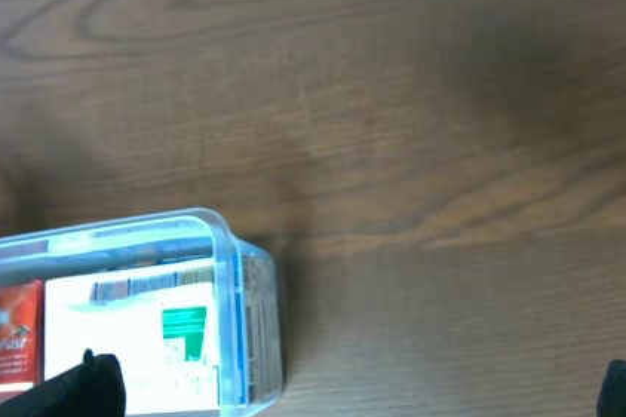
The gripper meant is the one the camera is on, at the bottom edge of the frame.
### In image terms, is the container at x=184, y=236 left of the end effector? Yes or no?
Yes

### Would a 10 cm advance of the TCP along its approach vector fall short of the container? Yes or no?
Yes

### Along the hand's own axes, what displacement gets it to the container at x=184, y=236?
Left: 10.9 cm, down: 6.0 cm, forward: 19.1 cm

